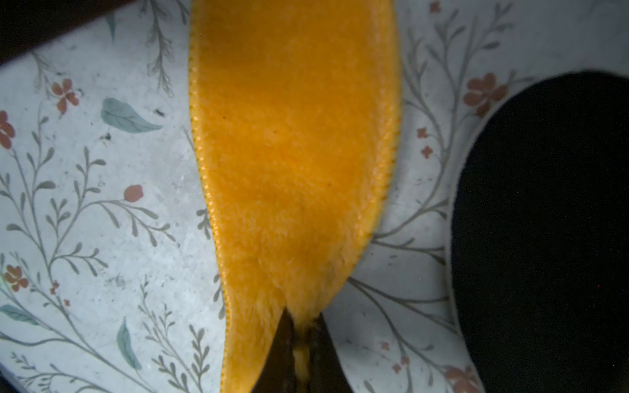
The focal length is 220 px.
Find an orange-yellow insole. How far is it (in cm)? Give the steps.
Location: (295, 67)
Opposite edges: (205, 196), (385, 196)
Apparent span = 385 - 205 = 180 px
True span ≈ 7.3 cm
Distance from the camera = focal length · true span / apparent span = 220 · 7.3 / 180 = 8.9 cm
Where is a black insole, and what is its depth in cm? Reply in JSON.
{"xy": [540, 217], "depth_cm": 6.9}
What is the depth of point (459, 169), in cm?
7.8
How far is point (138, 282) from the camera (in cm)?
10.9
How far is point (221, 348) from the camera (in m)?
0.106
